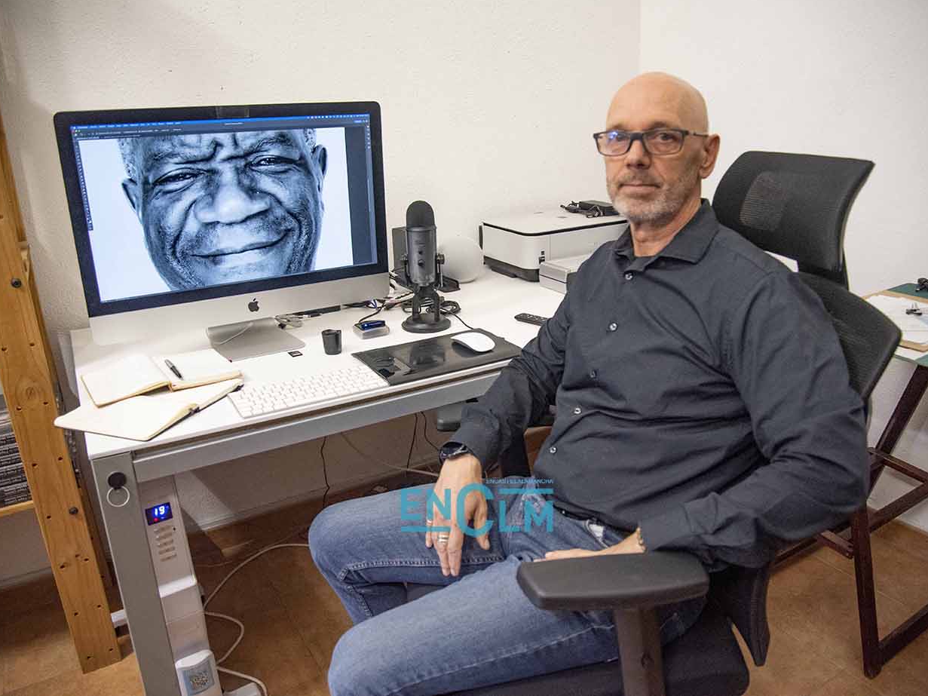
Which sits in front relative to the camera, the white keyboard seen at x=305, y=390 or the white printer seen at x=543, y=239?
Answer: white keyboard
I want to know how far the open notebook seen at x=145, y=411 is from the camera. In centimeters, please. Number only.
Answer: 153.8
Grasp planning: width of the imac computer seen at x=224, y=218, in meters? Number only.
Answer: 0.599
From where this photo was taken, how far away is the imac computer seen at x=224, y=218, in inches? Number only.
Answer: 68.4
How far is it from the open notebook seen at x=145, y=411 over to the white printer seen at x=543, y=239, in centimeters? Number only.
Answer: 107.5
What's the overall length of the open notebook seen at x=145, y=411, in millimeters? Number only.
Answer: 327
